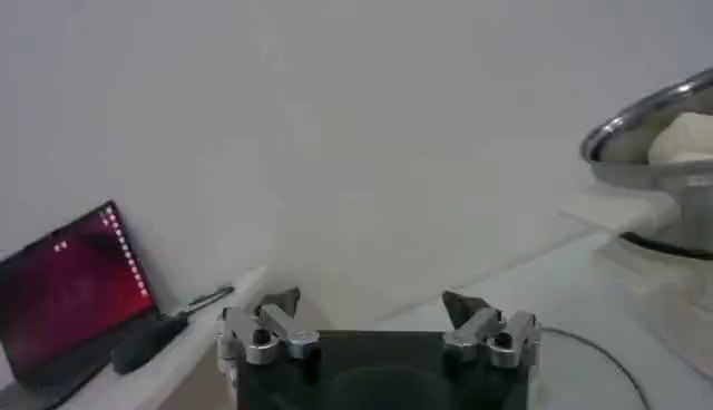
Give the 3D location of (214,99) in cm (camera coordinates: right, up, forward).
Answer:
(-25.4, 19.3, 66.7)

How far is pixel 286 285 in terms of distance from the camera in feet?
2.421

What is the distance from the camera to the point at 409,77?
613mm

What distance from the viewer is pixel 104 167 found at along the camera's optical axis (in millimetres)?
727

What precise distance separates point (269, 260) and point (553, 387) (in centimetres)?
51.5

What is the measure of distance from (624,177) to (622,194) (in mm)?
13

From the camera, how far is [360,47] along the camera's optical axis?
0.612m

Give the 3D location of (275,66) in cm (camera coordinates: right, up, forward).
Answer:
(-13.6, 24.2, 63.8)

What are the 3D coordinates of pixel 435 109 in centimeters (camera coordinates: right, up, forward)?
(13.7, 16.2, 62.0)

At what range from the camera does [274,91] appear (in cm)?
64.9

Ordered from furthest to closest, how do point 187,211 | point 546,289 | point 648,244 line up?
1. point 187,211
2. point 546,289
3. point 648,244

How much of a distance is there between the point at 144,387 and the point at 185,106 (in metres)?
0.478

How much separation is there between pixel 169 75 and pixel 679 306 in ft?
2.556

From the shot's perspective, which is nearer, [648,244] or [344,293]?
[648,244]

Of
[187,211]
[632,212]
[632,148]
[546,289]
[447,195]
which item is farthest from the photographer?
[187,211]

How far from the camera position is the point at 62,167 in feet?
2.424

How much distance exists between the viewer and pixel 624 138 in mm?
403

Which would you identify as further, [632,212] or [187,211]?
[187,211]

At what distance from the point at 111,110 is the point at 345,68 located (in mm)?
460

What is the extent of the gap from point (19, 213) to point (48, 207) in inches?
2.85

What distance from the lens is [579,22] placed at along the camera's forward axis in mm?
557

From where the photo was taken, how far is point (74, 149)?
28.65 inches

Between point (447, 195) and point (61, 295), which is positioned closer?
point (447, 195)
